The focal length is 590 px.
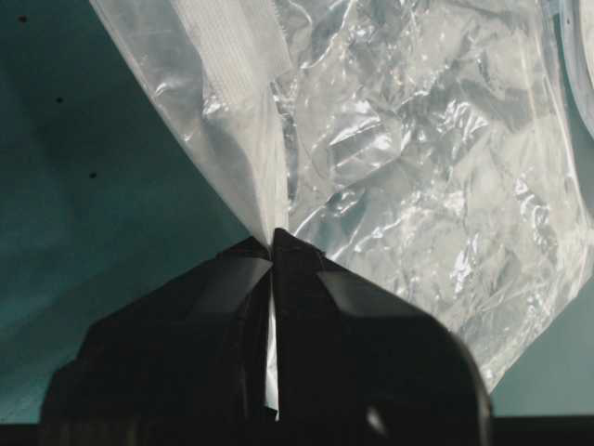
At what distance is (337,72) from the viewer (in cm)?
19.0

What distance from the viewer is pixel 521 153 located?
24.7cm

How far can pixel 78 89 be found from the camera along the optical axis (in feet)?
0.455

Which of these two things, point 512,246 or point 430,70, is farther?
point 512,246

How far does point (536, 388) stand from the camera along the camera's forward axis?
0.292 m

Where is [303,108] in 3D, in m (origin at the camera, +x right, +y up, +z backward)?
(0.005, 0.035, -0.186)

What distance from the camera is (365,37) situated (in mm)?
193

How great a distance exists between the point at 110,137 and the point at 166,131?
0.078 ft

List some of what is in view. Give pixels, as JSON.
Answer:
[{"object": "film", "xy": [408, 158]}]

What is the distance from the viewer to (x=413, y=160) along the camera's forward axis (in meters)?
0.207

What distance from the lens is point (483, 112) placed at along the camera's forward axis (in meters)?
0.228

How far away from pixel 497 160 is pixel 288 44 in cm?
10.5

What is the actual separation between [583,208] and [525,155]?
0.196ft

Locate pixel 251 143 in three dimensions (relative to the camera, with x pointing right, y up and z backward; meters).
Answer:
(-0.010, 0.022, -0.173)

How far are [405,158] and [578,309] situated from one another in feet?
0.561

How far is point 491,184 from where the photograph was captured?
0.236m

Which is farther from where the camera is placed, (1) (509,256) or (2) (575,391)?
(2) (575,391)

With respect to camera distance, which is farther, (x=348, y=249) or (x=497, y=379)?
(x=497, y=379)
